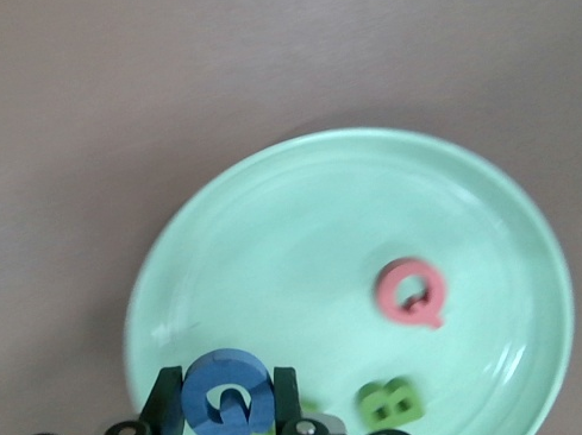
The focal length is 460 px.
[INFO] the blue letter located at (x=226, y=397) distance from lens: 14.2 centimetres
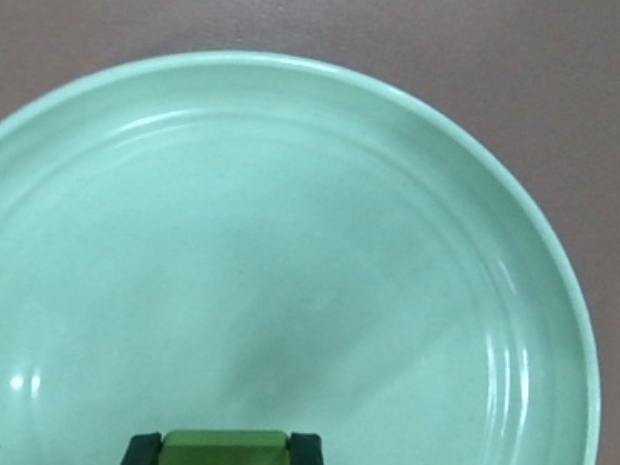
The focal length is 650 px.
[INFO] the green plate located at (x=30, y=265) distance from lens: 17.8 centimetres
